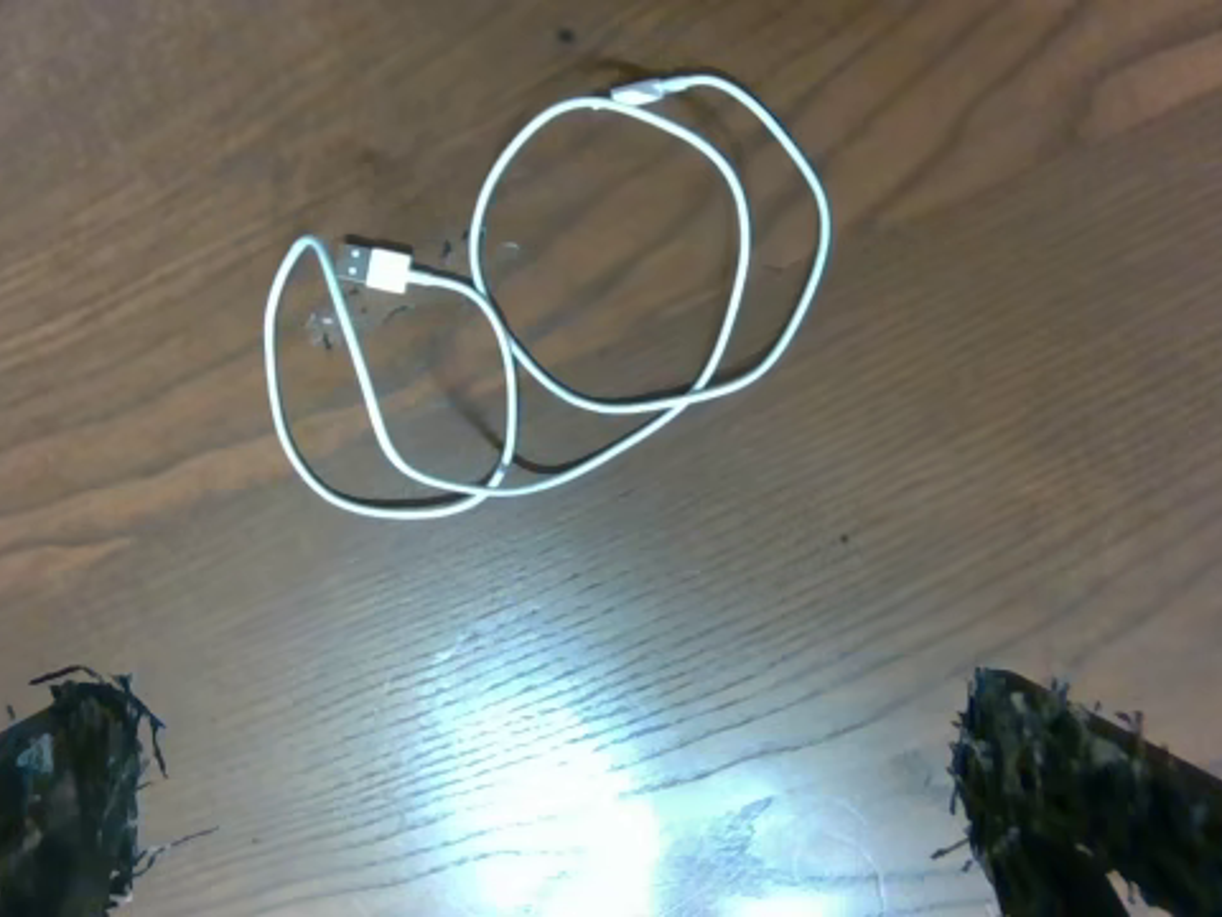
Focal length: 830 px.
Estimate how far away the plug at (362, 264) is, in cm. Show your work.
Actual size ≈ 2.6 cm
Edge pixels: (337, 259), (407, 273)
Size in pixels = sqrt((407 - 337)^2 + (273 - 259)^2) = 71 px
Depth = focal length * actual size / size in pixels = 830 * 2.6 / 71 = 30.4 cm
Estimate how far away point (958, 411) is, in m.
0.28
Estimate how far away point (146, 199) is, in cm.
29.8
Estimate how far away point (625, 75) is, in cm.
27.6
